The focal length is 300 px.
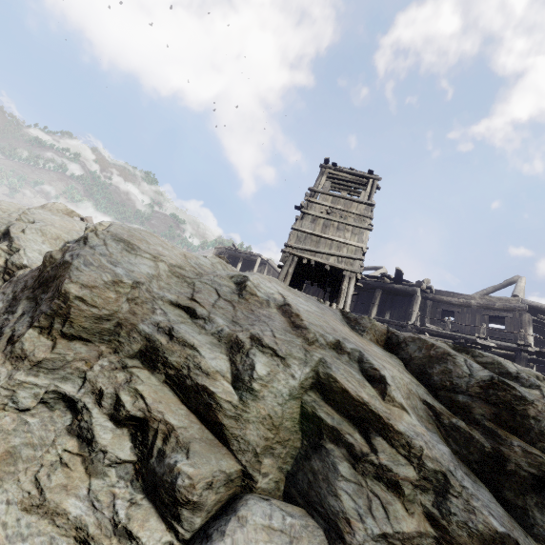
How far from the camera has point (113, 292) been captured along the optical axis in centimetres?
488

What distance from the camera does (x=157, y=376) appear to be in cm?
478

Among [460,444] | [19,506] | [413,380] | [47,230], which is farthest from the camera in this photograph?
[47,230]

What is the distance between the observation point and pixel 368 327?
7.92 metres

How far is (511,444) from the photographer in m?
5.74

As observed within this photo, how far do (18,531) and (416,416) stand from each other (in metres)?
6.00

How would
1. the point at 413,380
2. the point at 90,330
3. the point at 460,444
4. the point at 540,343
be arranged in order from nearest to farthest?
the point at 90,330, the point at 460,444, the point at 413,380, the point at 540,343

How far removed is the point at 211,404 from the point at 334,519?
221 cm

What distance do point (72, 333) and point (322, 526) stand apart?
14.5 feet

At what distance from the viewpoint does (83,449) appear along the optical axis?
159 inches

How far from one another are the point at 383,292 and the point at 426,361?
1492 cm

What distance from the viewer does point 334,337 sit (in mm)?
6064

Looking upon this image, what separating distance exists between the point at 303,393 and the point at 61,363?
146 inches

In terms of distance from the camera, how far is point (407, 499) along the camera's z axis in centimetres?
462

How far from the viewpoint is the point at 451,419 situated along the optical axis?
6.22 metres

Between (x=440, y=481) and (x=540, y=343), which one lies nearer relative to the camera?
(x=440, y=481)

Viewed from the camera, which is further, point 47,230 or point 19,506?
point 47,230

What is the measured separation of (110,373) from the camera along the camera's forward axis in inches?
180

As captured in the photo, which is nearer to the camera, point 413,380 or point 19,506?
point 19,506

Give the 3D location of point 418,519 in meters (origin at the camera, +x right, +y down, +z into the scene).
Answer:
(2.09, 3.53, 4.57)

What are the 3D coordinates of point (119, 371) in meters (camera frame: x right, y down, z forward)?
(-2.33, 1.49, 4.64)

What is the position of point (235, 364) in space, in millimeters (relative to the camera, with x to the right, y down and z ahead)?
(-607, 1502, 5053)

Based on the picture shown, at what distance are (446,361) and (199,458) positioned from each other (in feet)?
18.6
